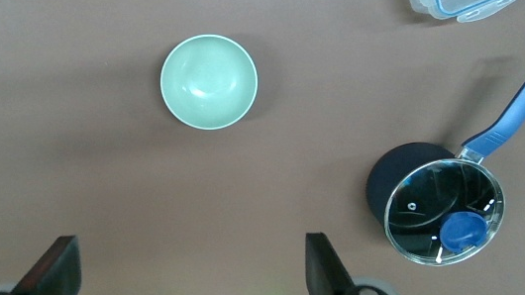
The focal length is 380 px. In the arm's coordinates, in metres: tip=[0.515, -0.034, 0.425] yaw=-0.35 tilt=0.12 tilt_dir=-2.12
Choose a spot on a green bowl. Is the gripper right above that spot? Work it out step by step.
Green bowl: at (209, 80)
Where the gripper would land: (215, 74)
Gap right in the image ≈ -0.008 m
Gap up in the image ≈ -0.009 m
Image right, in the arm's axes = (cos(yaw), sin(yaw)) = (cos(-0.35), sin(-0.35)) = (0.939, -0.343)
Image up, in the arm's axes = (-sin(yaw), cos(yaw)) = (0.343, 0.939)
Move = gap right × image right + gap up × image up = -0.008 × (0.939, -0.343) + (-0.009) × (0.343, 0.939) = (-0.011, -0.006) m
Goal = tip + move = (0.515, -0.034) + (-0.011, -0.006) = (0.504, -0.040) m
Distance to move = √((-0.011)² + (-0.006)²) = 0.013 m
Lined up (within 0.02 m)? 0.013 < 0.02, so yes
